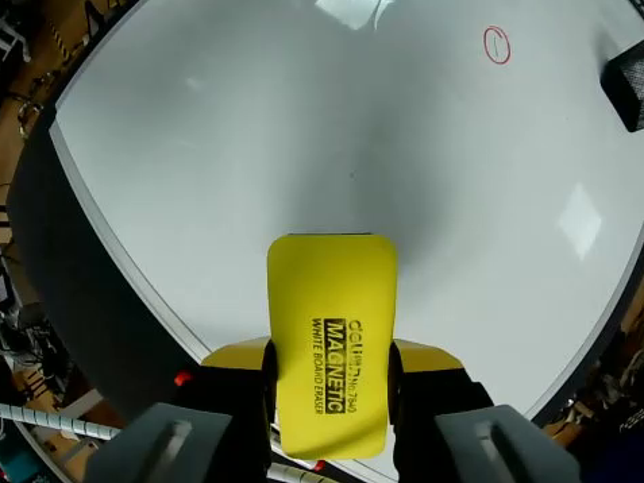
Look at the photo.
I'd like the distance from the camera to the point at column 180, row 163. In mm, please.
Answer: The range from the camera to the point at column 180, row 163 is 182 mm.
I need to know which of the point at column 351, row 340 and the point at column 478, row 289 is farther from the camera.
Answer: Between the point at column 478, row 289 and the point at column 351, row 340, the one that lies farther from the camera is the point at column 478, row 289.
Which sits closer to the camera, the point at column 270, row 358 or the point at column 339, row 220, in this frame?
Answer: Comparing the point at column 270, row 358 with the point at column 339, row 220, the nearer to the camera is the point at column 270, row 358.
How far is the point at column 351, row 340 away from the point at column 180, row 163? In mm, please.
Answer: As the crow flies, the point at column 351, row 340 to the point at column 180, row 163 is 166 mm.
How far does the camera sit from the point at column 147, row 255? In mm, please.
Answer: From the viewpoint of this photo, the point at column 147, row 255 is 188 mm away.
